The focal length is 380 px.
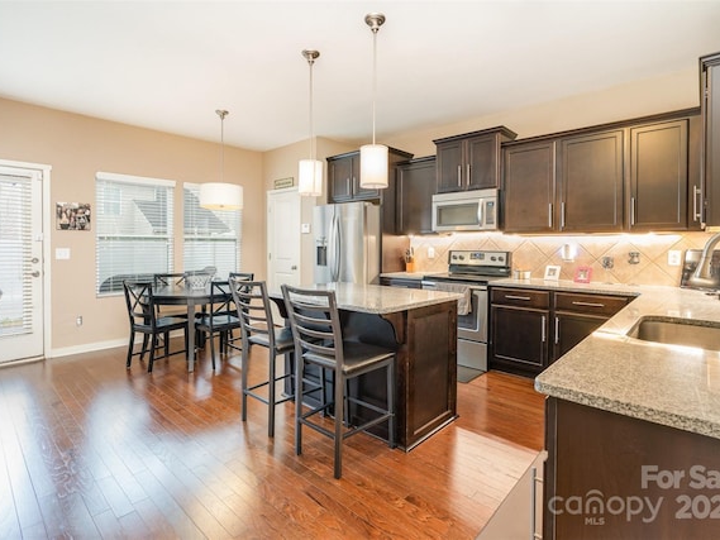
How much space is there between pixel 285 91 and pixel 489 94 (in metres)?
2.04

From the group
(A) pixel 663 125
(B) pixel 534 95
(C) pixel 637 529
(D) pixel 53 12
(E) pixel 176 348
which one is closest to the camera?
(C) pixel 637 529

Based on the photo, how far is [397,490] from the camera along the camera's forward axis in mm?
1986

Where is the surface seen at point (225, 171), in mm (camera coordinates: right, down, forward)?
(-2004, -1478, 5754)

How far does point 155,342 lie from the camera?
12.9ft

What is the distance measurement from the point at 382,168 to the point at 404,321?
1.05 metres

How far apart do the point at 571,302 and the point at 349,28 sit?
2822 millimetres

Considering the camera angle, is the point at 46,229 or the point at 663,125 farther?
the point at 46,229

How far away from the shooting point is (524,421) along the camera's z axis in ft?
8.96

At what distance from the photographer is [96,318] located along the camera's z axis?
4.68 m

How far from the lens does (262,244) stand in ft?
20.4

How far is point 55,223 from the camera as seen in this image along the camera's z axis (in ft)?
14.3

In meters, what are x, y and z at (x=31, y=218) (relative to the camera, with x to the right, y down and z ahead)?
(-3.58, -0.57, 4.23)

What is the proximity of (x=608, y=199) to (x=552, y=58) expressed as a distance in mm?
1296

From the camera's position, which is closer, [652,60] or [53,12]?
[53,12]

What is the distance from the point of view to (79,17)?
8.60 ft

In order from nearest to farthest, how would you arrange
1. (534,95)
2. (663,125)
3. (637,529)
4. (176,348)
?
(637,529)
(663,125)
(534,95)
(176,348)

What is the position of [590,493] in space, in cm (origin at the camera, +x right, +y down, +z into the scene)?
(54, 53, 89)

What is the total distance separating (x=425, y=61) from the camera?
3137mm

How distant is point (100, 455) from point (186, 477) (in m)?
0.64

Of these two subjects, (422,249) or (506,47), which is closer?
(506,47)

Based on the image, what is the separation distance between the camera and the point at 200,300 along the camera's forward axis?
394cm

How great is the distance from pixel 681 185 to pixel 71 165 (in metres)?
6.07
